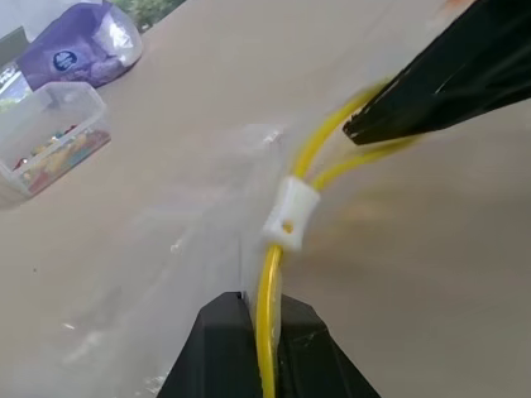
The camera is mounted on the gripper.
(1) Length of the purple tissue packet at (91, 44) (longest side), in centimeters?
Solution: 10.3 centimeters
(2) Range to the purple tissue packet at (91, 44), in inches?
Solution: 16.4 inches
